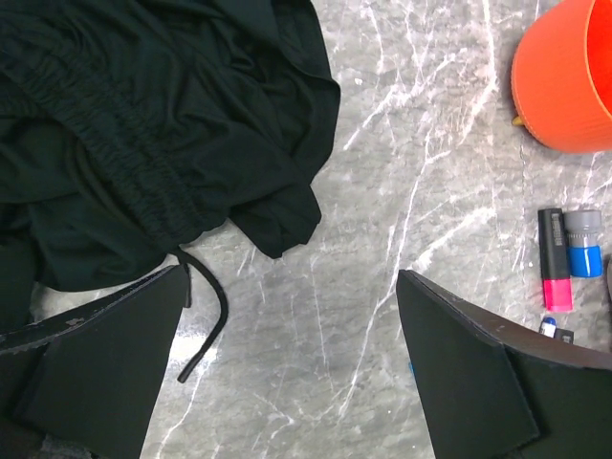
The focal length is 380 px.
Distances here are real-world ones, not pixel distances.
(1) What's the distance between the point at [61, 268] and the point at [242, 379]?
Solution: 6.6 inches
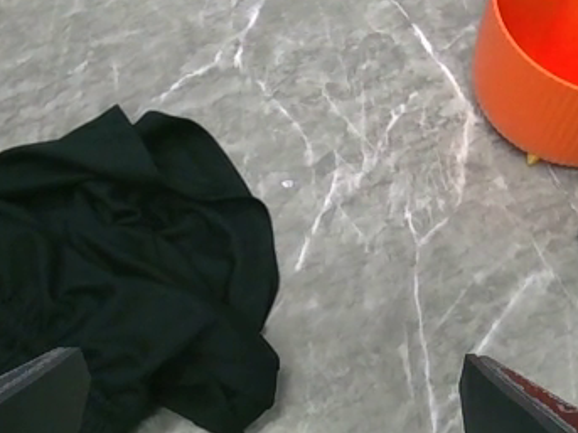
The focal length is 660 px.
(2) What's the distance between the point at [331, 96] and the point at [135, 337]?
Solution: 9.7 inches
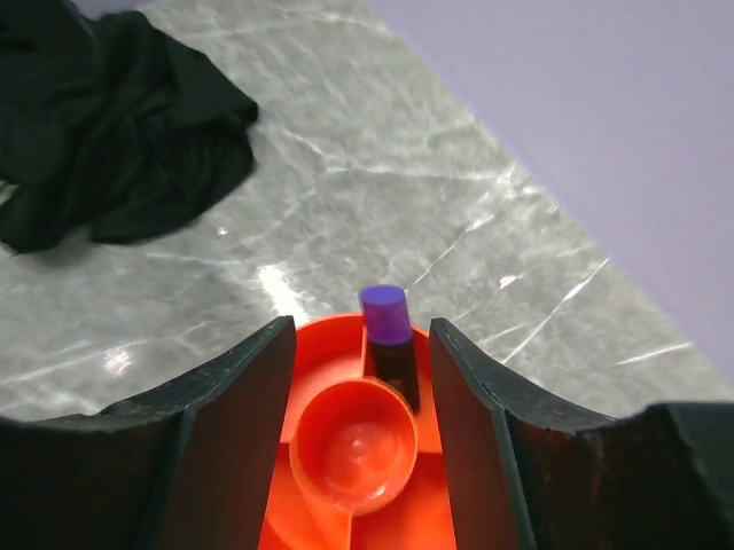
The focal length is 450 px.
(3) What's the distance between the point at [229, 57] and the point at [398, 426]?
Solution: 17.5 inches
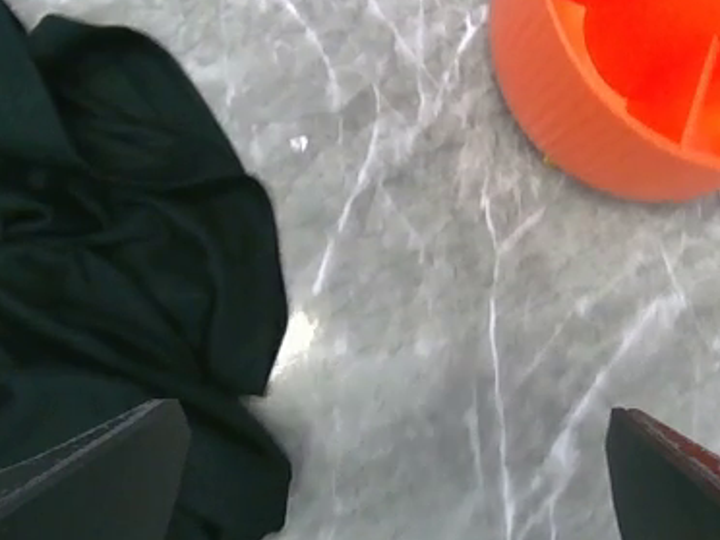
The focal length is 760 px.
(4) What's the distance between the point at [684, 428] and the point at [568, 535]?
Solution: 2.9 inches
